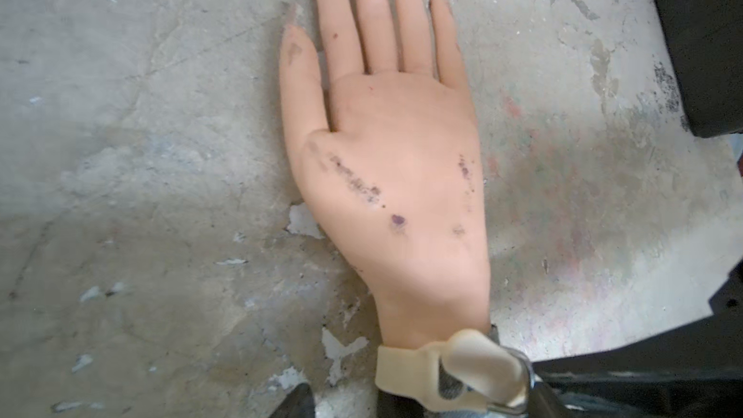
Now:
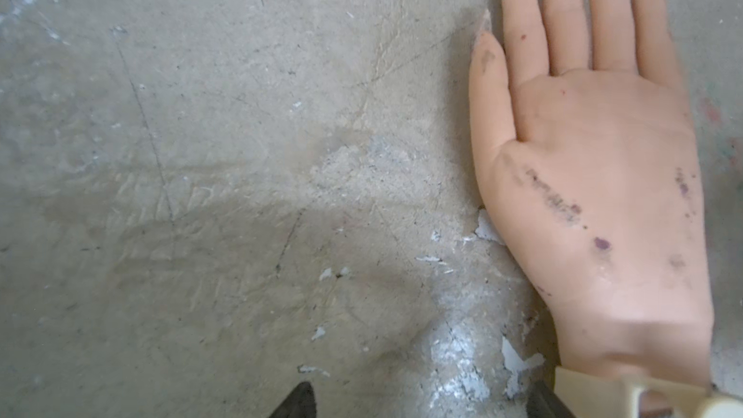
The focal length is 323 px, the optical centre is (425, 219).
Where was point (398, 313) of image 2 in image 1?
[195, 323]
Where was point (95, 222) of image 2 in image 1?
out of view
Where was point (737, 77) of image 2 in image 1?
[533, 79]
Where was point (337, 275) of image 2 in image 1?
[107, 293]
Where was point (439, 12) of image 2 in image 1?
[232, 4]
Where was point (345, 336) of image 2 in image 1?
[122, 359]
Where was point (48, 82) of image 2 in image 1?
out of view
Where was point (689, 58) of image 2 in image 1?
[492, 62]
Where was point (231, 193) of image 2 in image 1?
out of view
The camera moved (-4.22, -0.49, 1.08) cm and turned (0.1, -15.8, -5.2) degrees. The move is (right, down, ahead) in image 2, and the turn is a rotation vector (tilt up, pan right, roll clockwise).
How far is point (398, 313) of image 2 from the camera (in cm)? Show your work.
Match in image 1: (195, 323)
Lens distortion: small
With the camera's turn undone = (195, 323) rotated by (-0.1, 15.8, 5.2) degrees = (303, 295)
Shift in x = 303 − 398 = -95 px
Pixels from centre = 303 − 425 = -122 px
Depth = (focal length × move right − pixels from centre × move ahead) / shift = (323 × (-4.22) − (-122) × 1.08) / (-95) = (-1363.06 − (-131.76)) / (-95) = -1231.3 / (-95) = 13.0 cm
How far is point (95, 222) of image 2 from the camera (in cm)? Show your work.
Match in image 1: out of view, so can't triangulate
Depth by eye ≈ 10.6 cm
